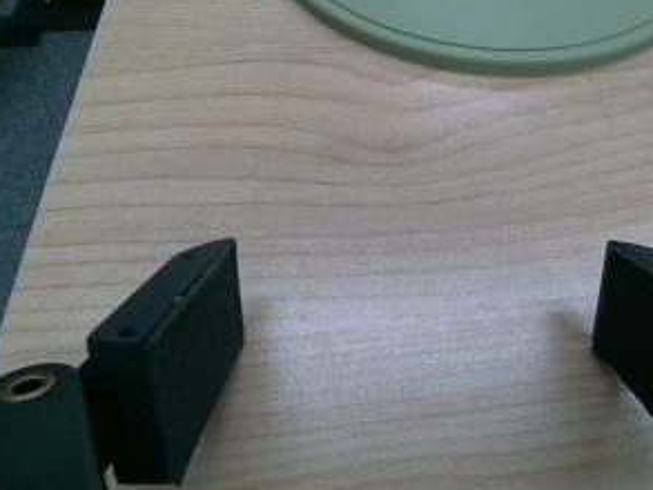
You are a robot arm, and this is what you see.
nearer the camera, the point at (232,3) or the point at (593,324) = point at (593,324)
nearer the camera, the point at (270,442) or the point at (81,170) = point at (270,442)
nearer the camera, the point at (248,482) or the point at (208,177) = point at (248,482)
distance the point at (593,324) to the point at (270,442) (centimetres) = 7
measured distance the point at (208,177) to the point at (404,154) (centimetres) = 5
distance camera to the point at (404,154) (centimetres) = 12
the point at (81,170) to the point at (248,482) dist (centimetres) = 9
